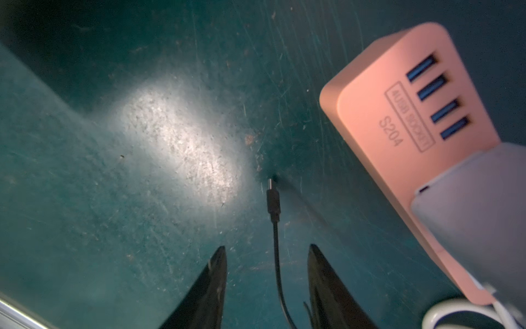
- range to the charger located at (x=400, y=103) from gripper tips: 95 millimetres.
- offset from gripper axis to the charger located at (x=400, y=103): 61 millimetres to the right, then 70 millimetres up.
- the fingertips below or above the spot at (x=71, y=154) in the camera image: Below.
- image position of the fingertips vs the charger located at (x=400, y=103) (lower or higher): Lower.
